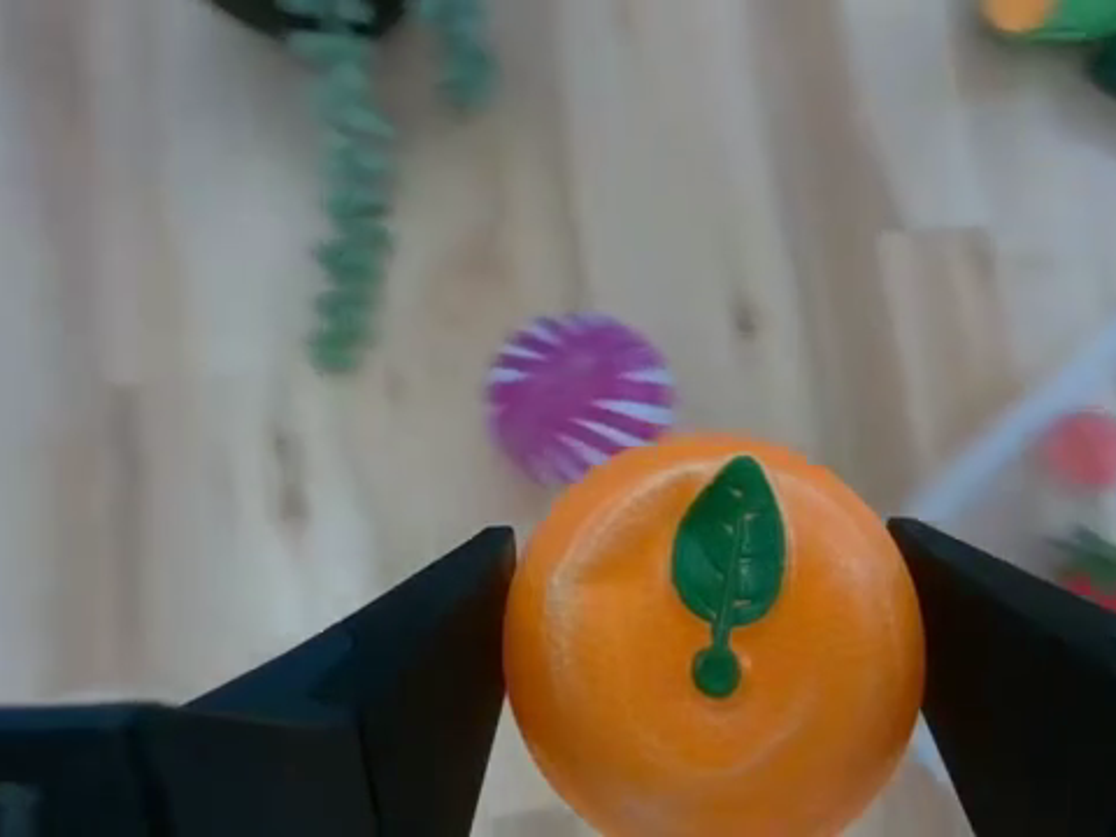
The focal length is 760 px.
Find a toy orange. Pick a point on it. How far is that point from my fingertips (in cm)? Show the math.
Where the fingertips would meet: pixel (697, 558), depth ≈ 11.0 cm
Toy orange: pixel (714, 633), depth ≈ 7.8 cm
Ahead = object depth - fingertip depth = 7.8 - 11.0 = -3.2 cm
Right of the fingertips ≈ -0.1 cm
Down from the fingertips ≈ 0.2 cm
Straight-line distance = √(ahead² + right² + down²) = √((-3.2)² + (-0.1)² + 0.2²) = 3.2 cm
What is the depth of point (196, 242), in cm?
23.9
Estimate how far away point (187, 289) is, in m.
0.237
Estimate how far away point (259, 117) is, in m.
0.248
